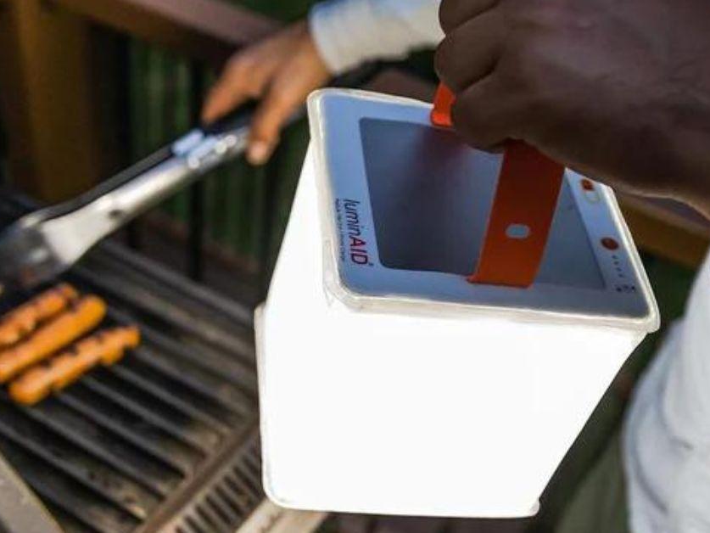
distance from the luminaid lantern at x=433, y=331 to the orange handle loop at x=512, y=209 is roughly 6.9 centimetres
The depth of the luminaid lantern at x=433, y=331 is 67.2 centimetres.
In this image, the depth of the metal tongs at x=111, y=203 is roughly 116.2 centimetres.
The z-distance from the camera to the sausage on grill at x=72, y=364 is 123.5 centimetres.
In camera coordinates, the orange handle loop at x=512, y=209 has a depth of 65.5 centimetres.
